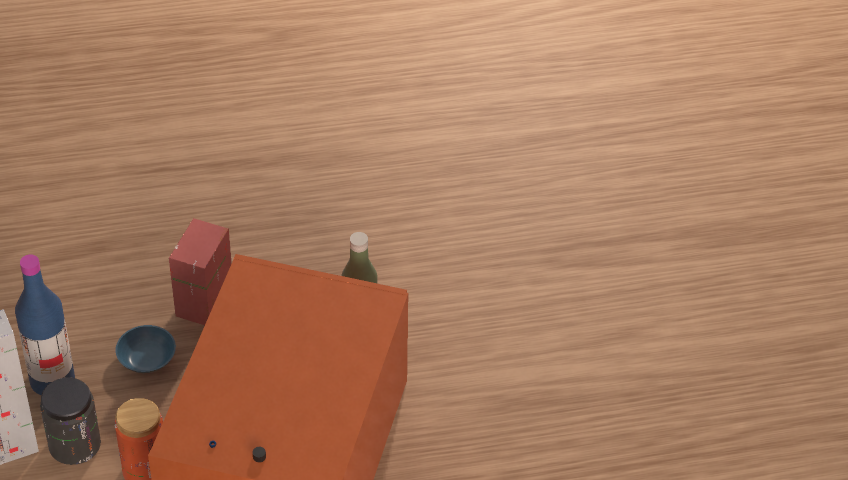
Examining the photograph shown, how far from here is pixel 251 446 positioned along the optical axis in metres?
3.09

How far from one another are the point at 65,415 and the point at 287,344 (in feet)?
1.22

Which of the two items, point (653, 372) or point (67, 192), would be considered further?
point (67, 192)

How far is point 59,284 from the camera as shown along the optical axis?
11.819ft

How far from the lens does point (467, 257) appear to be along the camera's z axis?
3658mm

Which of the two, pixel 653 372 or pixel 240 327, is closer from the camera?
pixel 240 327

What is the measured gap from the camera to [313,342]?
10.596 feet

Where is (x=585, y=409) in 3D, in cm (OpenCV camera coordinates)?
(27.1, 28.4, 343.6)

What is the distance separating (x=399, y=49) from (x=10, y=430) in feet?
3.83

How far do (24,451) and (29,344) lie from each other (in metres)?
0.17

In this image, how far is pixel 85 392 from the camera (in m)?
3.28

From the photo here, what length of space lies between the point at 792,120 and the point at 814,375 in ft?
2.02

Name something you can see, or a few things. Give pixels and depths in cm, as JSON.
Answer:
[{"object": "box", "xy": [199, 269], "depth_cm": 343.4}]

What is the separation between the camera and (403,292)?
3.30 meters

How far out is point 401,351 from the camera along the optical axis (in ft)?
10.99

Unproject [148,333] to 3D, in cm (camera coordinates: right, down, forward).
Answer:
(-47.1, 16.0, 351.0)

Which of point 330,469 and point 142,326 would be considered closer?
point 330,469

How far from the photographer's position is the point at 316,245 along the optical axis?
367.2 centimetres
